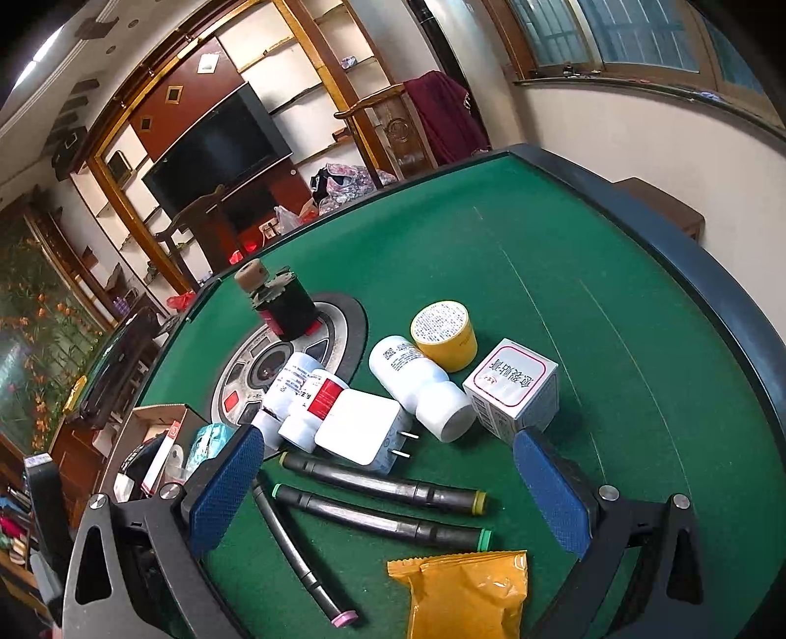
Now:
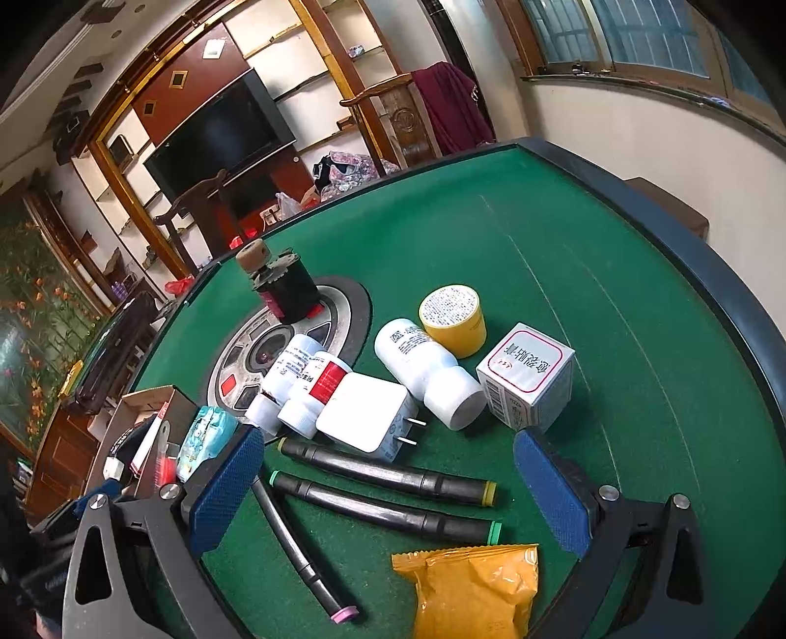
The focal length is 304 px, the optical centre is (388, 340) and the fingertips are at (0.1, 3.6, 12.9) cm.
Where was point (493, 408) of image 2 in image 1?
[482, 420]
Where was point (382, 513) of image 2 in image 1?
[379, 522]
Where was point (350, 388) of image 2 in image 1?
[347, 403]
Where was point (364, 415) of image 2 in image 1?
[360, 429]
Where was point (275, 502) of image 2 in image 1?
[277, 513]
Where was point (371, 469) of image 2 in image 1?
[367, 481]
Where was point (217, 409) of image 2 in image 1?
[219, 424]
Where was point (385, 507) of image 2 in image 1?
[381, 516]
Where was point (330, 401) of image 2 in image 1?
[327, 417]
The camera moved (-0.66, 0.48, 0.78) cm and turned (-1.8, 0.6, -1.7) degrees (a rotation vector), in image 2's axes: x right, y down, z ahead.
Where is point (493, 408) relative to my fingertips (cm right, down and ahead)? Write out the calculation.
Match in image 1: (482, 420)
Lens distortion: small
Corrected for the turn = (482, 420) rotated by (1.8, -0.6, 1.7) degrees = (476, 412)
Parallax in x = 476 - 493 = -17 px
Pixels from centre = 476 - 388 = 88 px
Depth = (focal length * move right - pixels from centre * move ahead) / parallax = (304 * (-0.66) - 88 * 0.78) / (-17) = (-200.64 - 68.64) / (-17) = -269.28 / (-17) = 15.8 cm
Right of the camera: about 5.9 cm
Down from the camera: about 3.8 cm
From the fingertips = (right, down, depth) - fingertips = (5.9, 3.8, 15.8) - (0.1, 3.6, 12.9) = (5.8, 0.2, 2.9) cm
If I closed now, would that point be between the fingertips? no
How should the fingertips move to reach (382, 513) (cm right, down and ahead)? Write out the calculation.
Match in image 1: (379, 522)
Lens distortion: too large to triangulate
Depth: about 13.9 cm
Right of the camera: about -0.3 cm
Down from the camera: about 8.9 cm
From the fingertips = (right, down, depth) - fingertips = (-0.3, 8.9, 13.9) - (0.1, 3.6, 12.9) = (-0.4, 5.3, 1.0) cm
If I closed now, would that point be between the fingertips? no
